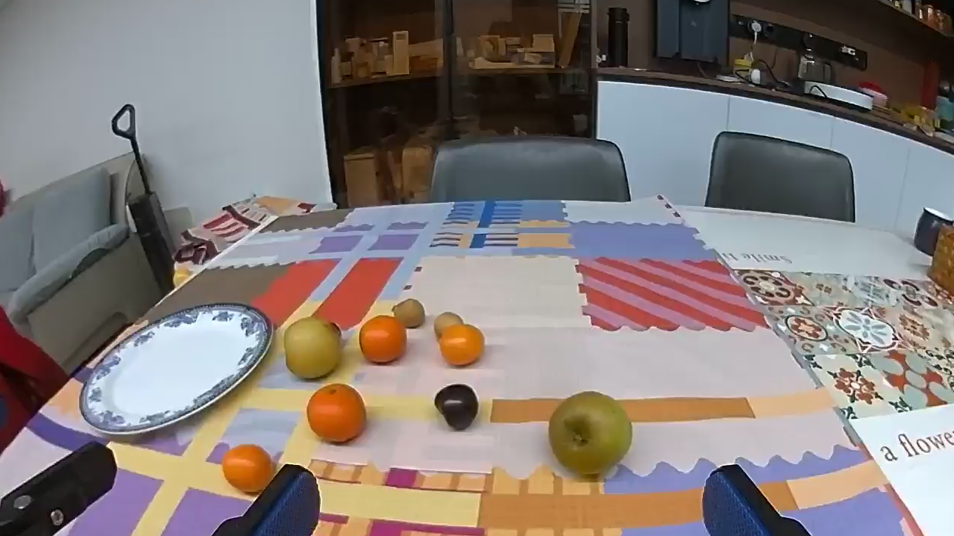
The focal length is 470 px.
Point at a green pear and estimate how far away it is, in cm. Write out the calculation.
Location: (590, 433)
Opposite edges: (550, 415), (627, 452)
Apparent size = √((627 − 550)² + (452 − 415)²) = 85 px
Actual size ≈ 4.8 cm
Distance from the camera = focal length × actual size / apparent size = 470 × 4.8 / 85 = 26.5 cm
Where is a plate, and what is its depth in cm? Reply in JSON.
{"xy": [176, 369], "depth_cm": 35.4}
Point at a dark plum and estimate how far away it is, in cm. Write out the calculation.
Location: (458, 407)
Opposite edges: (445, 386), (472, 424)
Apparent size = √((472 − 445)² + (424 − 386)²) = 47 px
Actual size ≈ 3.0 cm
Distance from the camera = focal length × actual size / apparent size = 470 × 3.0 / 47 = 30.0 cm
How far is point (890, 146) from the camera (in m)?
1.080
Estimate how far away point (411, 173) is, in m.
1.452
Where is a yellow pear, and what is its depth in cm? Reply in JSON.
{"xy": [312, 346], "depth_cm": 33.2}
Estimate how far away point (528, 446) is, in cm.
29.1
